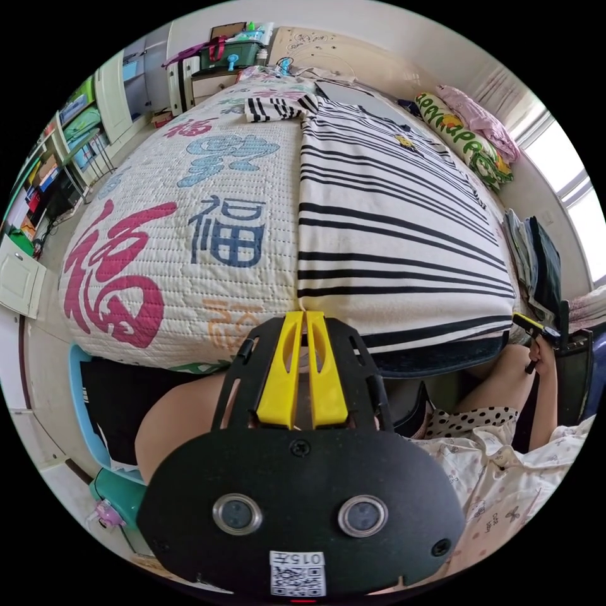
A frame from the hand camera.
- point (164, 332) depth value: 0.165 m
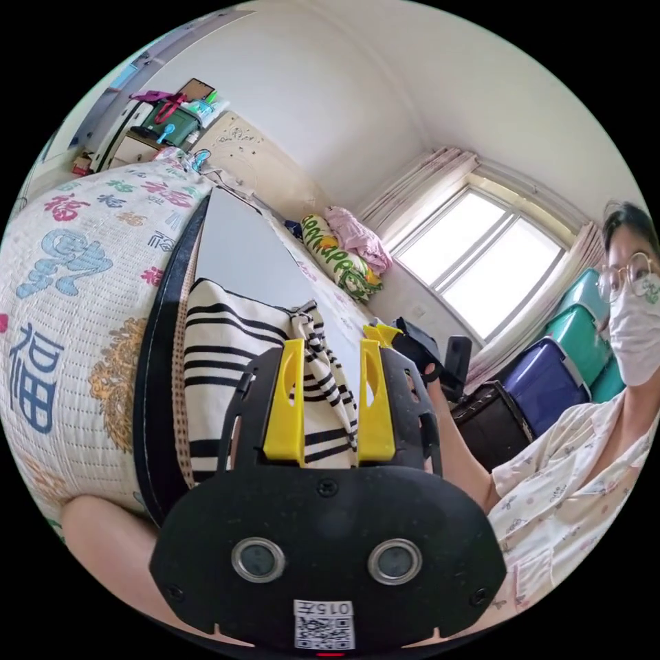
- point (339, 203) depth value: 2.479 m
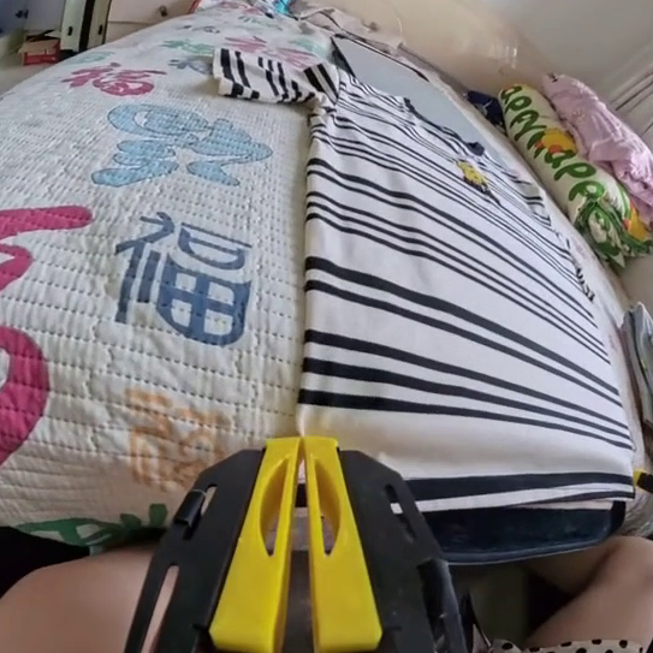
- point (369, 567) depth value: 0.062 m
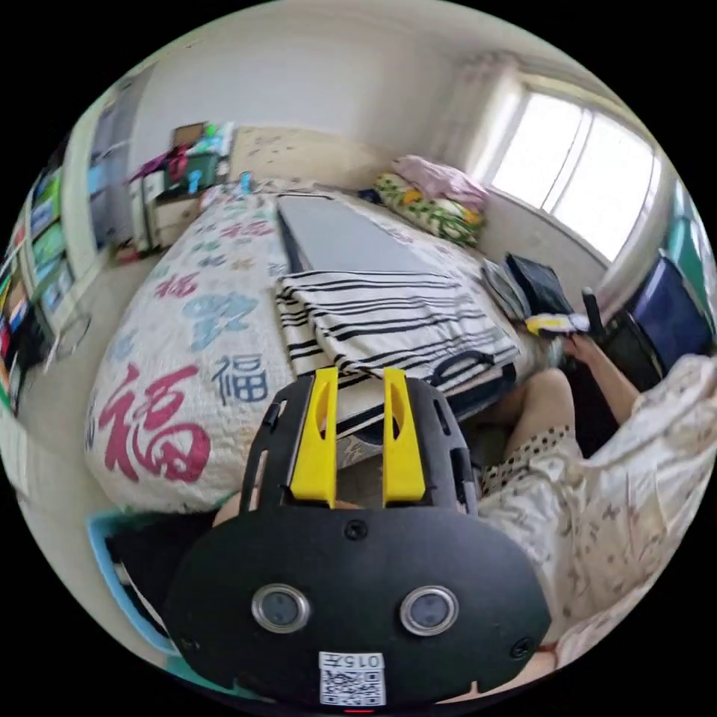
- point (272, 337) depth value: 0.399 m
